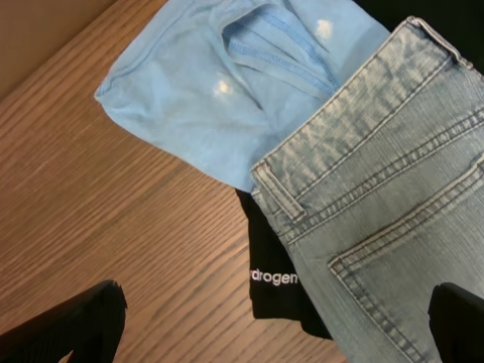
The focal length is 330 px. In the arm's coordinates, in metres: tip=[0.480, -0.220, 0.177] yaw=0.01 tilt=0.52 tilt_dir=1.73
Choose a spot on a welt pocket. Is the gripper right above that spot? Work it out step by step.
Welt pocket: pixel (471, 241)
Spot straight below the gripper: (294, 244)
Offset right in the image ~ 0.120 m
Offset up in the image ~ 0.006 m
Image right, in the arm's axes = (cos(yaw), sin(yaw)) = (cos(0.01), sin(0.01)) = (1.000, 0.010)
Image up, in the arm's axes = (-sin(yaw), cos(yaw)) = (-0.010, 1.000)
Move = offset right * image right + offset up * image up = 0.120 * (1.000, 0.010) + 0.006 * (-0.010, 1.000) = (0.120, 0.007) m
Goal = tip + move = (0.480, -0.220) + (0.120, 0.007) = (0.600, -0.213) m
Length of the move = sqrt(0.120**2 + 0.007**2) = 0.120 m
Lined up (within 0.02 m)? 0.120 >= 0.02, so no
